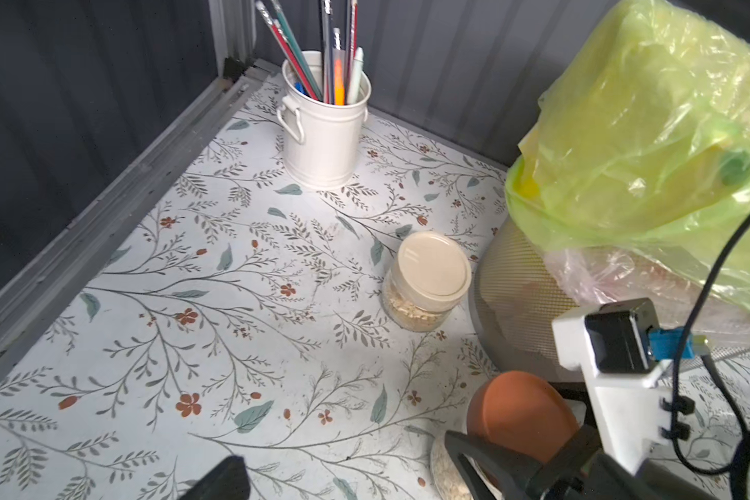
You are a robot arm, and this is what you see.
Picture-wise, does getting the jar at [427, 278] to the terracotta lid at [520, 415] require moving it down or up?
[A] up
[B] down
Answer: B
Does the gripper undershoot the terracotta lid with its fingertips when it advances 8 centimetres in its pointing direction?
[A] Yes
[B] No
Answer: A
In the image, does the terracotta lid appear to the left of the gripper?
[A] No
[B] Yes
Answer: A
